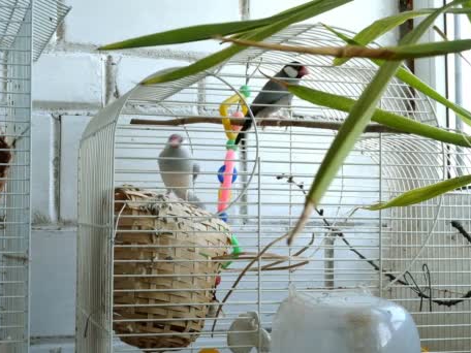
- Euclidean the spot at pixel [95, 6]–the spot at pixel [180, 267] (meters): 0.57
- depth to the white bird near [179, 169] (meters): 1.63
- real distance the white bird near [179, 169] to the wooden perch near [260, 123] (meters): 0.14
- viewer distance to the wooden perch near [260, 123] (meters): 1.63
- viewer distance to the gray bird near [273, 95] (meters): 1.71
